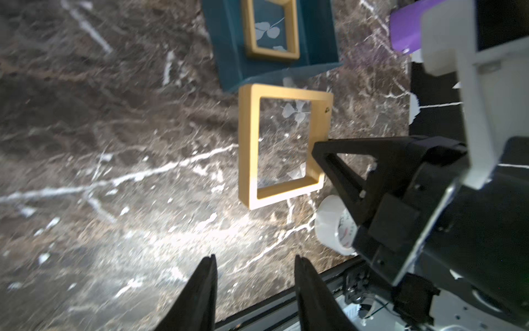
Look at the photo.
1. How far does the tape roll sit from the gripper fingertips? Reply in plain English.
28cm.
